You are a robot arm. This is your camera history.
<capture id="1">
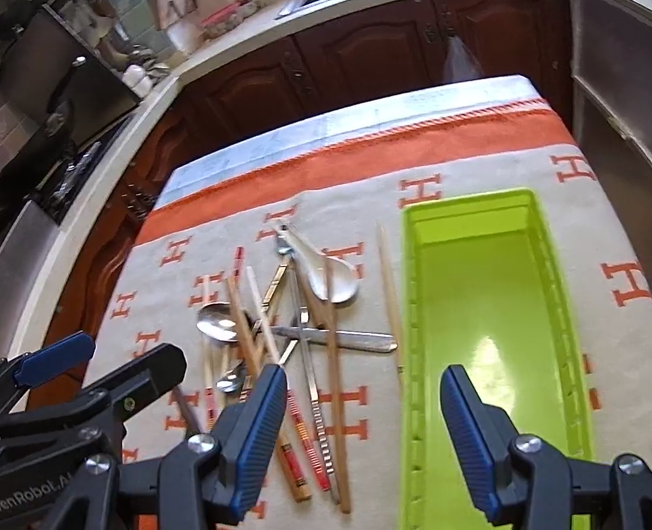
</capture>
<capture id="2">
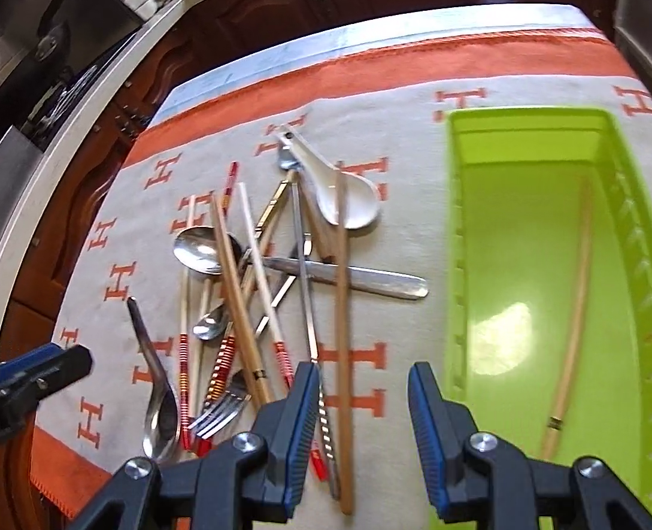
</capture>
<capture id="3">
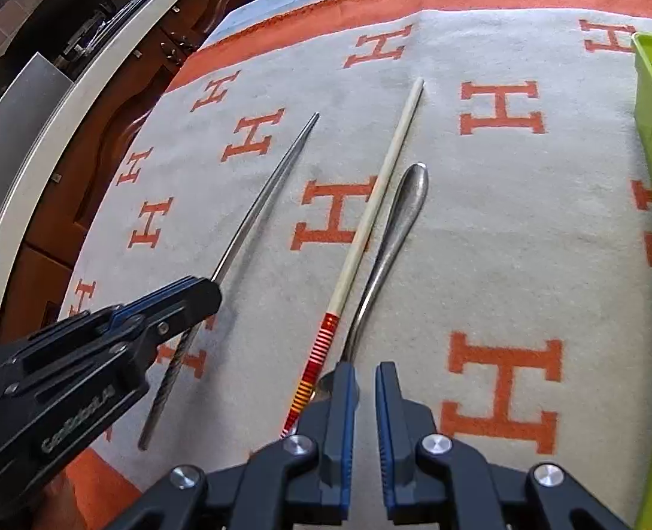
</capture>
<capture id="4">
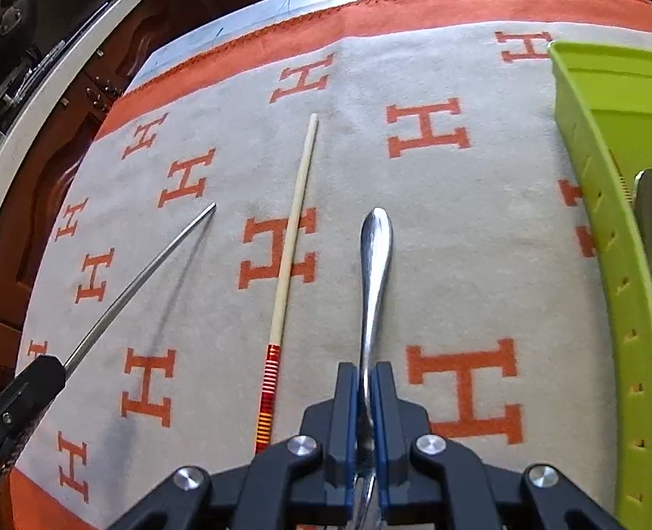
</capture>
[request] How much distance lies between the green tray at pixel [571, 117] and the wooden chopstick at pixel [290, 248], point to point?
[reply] Roughly 15.8 cm.
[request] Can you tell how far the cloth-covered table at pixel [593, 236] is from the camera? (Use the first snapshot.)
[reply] About 26.6 cm from the camera.
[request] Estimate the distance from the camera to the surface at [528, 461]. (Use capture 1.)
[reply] Around 6.6 cm.
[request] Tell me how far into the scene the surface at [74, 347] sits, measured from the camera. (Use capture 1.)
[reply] It's about 18.3 cm away.
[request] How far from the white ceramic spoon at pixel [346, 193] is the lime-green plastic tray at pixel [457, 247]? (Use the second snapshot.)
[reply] It comes to 11.4 cm.
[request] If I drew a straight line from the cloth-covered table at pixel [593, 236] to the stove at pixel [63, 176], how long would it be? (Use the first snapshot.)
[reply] My estimate is 104.2 cm.
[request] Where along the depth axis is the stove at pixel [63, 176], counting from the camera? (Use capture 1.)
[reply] Around 73.3 cm.
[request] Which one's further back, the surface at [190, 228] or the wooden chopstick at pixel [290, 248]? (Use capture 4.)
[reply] The surface at [190, 228] is the more distant one.
